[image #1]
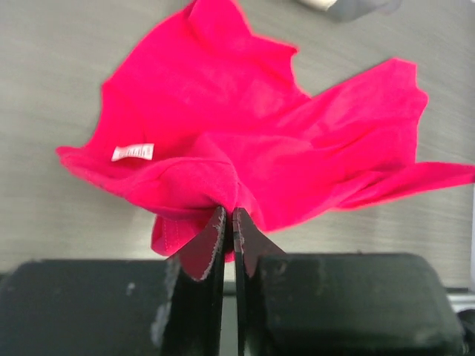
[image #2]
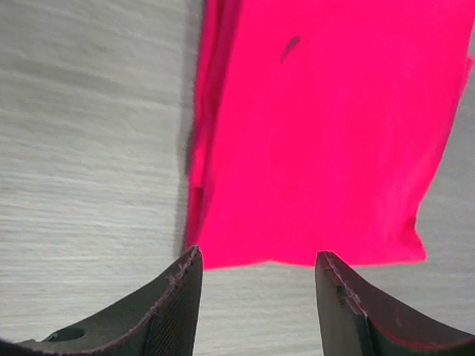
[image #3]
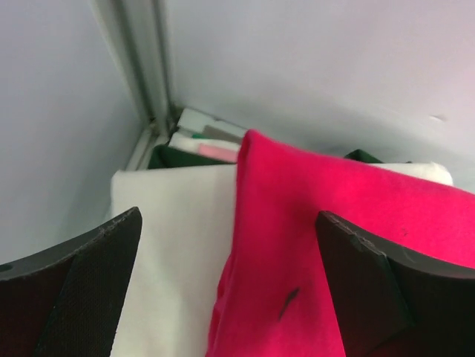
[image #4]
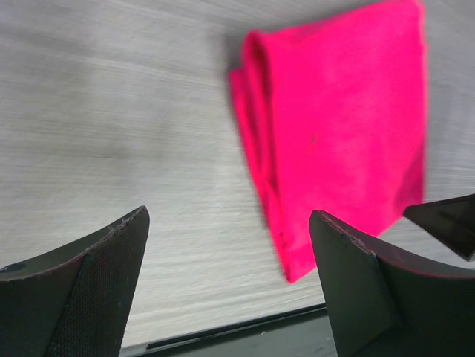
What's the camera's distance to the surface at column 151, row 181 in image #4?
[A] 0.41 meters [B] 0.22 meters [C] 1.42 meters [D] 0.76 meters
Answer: [B]
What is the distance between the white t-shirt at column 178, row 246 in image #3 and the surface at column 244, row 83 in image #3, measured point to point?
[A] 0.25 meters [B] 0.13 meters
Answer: [B]
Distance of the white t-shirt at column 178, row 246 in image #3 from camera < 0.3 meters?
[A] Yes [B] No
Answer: [A]
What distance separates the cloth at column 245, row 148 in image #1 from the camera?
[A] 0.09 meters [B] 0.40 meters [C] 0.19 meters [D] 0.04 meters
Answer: [B]
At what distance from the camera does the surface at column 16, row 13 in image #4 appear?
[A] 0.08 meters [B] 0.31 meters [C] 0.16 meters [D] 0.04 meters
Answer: [C]
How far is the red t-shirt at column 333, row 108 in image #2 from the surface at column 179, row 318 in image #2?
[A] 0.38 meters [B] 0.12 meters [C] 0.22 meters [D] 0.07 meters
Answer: [C]
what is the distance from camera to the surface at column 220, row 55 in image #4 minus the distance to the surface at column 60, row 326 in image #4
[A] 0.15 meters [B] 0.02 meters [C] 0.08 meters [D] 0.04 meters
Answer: [A]
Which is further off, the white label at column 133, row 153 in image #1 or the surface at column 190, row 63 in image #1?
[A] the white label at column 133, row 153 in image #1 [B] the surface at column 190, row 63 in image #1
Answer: [B]
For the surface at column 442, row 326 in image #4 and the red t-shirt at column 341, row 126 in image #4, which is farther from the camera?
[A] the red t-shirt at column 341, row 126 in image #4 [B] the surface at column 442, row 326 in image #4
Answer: [A]
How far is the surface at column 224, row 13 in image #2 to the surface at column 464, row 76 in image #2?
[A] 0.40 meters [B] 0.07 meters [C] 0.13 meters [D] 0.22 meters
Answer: [D]
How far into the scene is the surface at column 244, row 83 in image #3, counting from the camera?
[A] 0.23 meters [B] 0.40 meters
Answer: [A]
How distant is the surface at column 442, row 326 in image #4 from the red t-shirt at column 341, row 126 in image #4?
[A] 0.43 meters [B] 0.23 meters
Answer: [B]
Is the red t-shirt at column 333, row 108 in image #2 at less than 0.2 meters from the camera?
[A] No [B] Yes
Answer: [A]
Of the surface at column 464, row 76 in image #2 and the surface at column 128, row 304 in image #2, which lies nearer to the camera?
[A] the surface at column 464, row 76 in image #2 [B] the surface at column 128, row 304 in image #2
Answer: [B]
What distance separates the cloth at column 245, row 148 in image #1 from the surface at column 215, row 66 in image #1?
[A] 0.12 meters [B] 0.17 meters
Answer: [A]
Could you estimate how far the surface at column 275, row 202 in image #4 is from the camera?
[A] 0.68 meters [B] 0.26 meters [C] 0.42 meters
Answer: [B]
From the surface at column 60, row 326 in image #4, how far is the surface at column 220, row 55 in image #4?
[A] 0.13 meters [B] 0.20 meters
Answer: [B]
